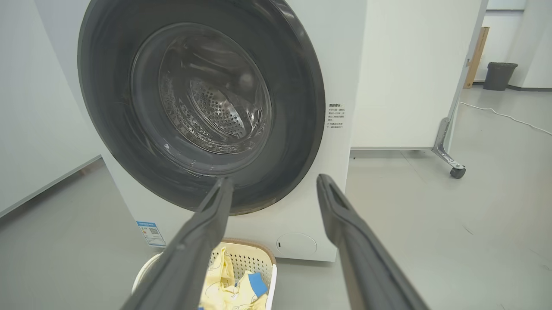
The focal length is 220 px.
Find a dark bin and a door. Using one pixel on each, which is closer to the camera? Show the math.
Dark bin: at (500, 75), depth ~ 248.5 cm
Door: at (298, 108), depth ~ 36.8 cm
Comparison: 36.8 < 248.5
Answer: door
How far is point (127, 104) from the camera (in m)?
0.446
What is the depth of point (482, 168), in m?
1.005
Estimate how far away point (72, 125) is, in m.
1.103
